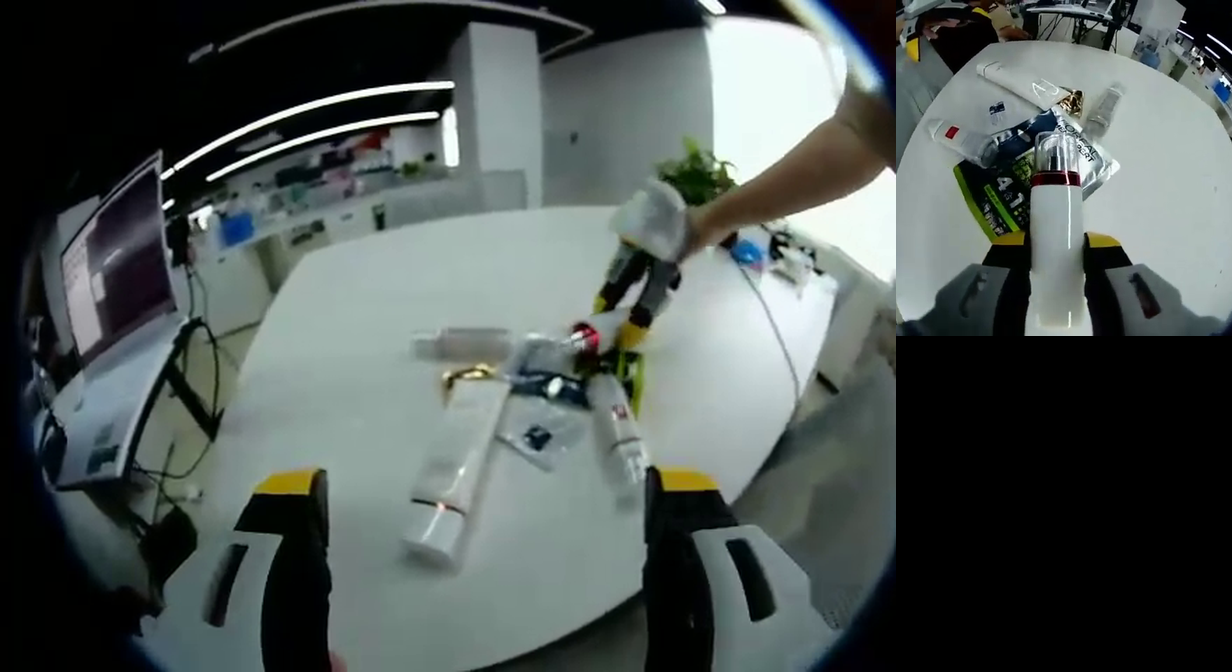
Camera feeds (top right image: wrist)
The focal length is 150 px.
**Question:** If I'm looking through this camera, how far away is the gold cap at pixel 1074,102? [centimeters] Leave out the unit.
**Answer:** 20.3

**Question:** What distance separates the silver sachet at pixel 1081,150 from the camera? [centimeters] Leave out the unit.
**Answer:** 16.8

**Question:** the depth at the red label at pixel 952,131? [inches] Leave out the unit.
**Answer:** 4.7

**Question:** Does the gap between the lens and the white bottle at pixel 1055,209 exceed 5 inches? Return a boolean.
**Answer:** false

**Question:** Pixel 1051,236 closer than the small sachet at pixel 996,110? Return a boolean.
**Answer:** true

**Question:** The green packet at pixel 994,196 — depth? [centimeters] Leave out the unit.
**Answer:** 12.8

